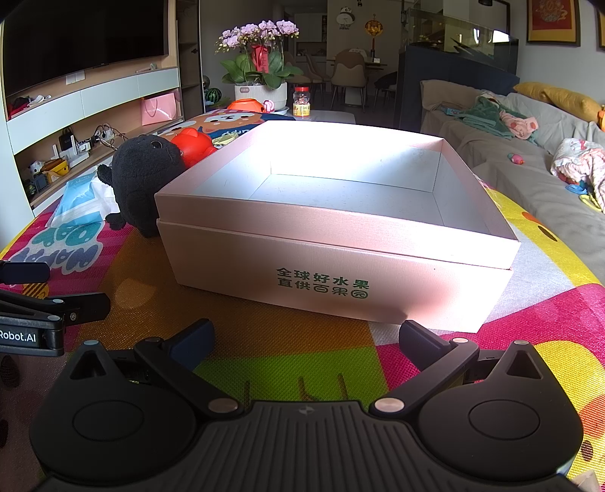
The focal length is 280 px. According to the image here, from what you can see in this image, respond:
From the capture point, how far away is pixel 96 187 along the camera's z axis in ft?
0.74

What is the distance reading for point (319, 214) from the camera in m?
0.12

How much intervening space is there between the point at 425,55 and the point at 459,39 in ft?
1.61

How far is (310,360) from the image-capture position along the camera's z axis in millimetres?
142

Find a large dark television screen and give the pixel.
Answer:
(83, 38)

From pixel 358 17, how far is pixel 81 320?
602.4cm

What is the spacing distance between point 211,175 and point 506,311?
235 mm

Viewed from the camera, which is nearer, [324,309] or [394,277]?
[394,277]

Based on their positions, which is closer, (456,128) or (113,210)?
(113,210)

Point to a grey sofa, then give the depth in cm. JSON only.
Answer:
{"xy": [529, 167], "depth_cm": 74.2}

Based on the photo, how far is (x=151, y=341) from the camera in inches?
3.40

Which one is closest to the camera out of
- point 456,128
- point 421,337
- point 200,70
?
point 421,337

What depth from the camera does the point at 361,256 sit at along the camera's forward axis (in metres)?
0.13

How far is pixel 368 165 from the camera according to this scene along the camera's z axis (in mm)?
289

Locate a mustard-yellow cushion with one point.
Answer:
(556, 99)

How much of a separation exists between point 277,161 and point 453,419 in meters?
0.30

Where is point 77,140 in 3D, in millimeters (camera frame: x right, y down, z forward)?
(-1660, -833, 1403)

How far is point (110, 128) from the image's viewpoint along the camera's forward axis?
1.66 m

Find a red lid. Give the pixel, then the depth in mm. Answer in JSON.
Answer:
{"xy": [302, 89], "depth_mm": 1140}

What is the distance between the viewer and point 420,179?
28.5cm

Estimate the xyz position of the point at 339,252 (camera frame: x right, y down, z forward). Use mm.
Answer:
(15, -1, 132)
